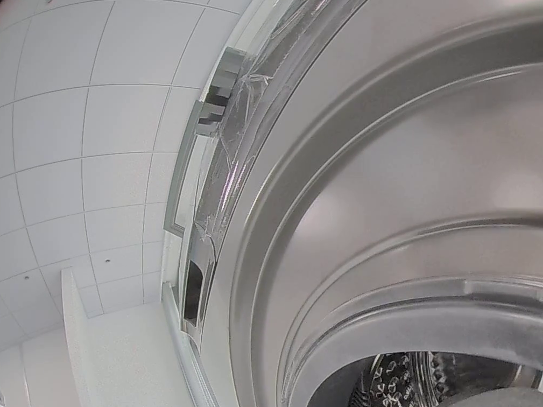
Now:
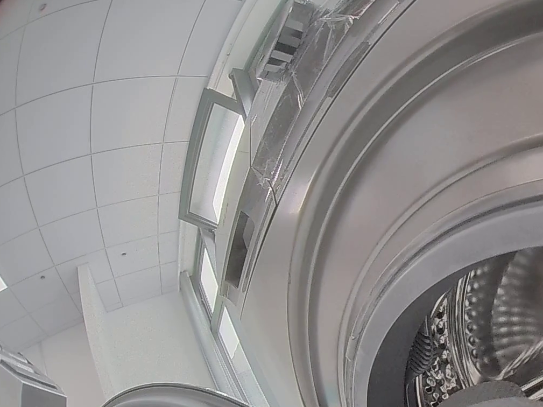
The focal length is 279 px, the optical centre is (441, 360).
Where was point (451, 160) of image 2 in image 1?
[349, 239]
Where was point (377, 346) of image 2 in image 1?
out of view
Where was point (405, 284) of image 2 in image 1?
[317, 361]
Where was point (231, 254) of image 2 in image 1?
[186, 291]
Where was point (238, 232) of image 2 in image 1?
[191, 272]
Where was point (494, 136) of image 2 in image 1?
[386, 216]
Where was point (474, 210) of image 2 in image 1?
[367, 298]
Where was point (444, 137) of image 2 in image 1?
[342, 213]
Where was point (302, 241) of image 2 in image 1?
[238, 299]
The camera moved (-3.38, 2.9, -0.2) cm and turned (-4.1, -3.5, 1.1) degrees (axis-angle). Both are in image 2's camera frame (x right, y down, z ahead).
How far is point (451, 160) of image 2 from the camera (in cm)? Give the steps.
Same point in image 1: (349, 239)
Lens distortion: too large to triangulate
Depth ≈ 9.8 cm
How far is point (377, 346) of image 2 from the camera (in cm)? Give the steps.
Same point in image 1: out of view, so can't triangulate
Depth ≈ 16.1 cm
